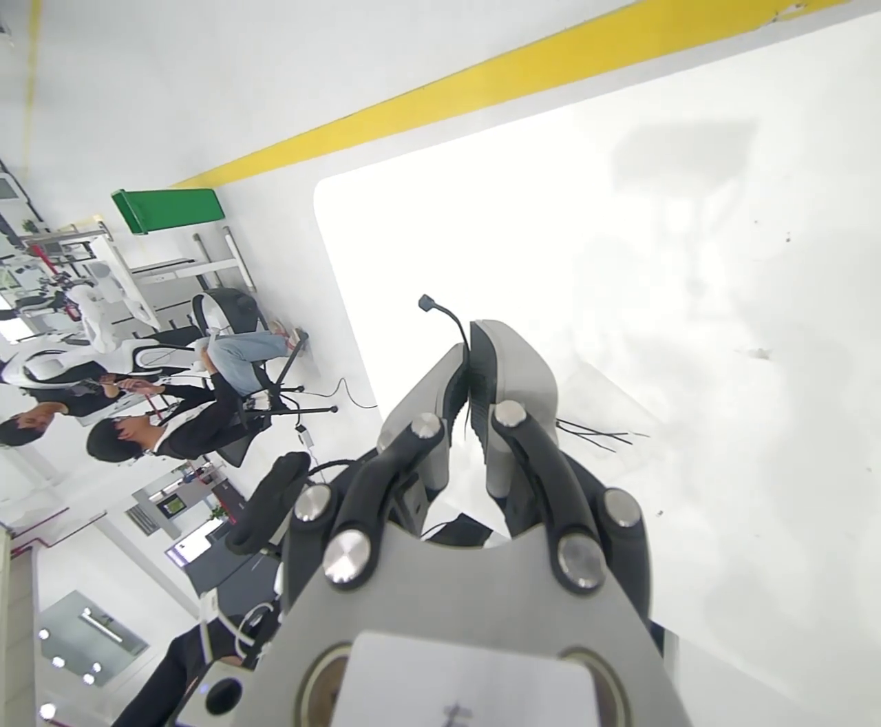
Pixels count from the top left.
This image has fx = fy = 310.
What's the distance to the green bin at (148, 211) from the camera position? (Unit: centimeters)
Roughly 183.0 centimeters.
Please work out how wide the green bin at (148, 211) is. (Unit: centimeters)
Roughly 22.9 centimeters.
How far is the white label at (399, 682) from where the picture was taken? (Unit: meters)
Roughly 0.044 meters.
